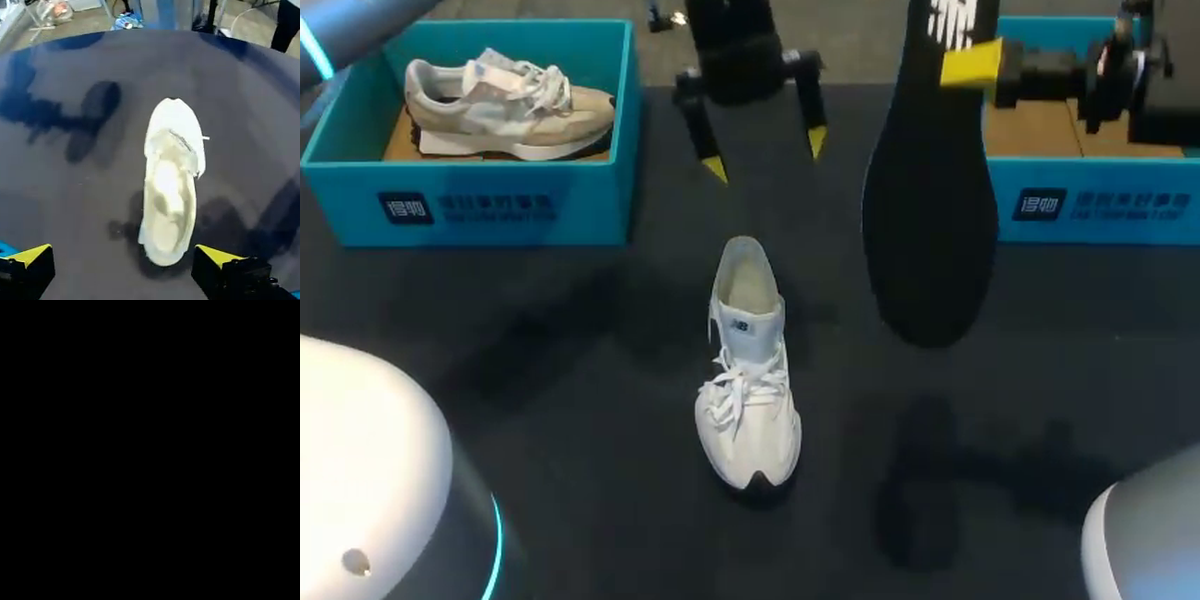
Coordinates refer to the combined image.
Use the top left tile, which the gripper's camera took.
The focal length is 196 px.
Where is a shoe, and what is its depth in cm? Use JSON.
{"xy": [168, 184], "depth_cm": 26.4}
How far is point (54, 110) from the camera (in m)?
0.445
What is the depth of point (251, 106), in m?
0.348
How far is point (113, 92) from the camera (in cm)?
41.8
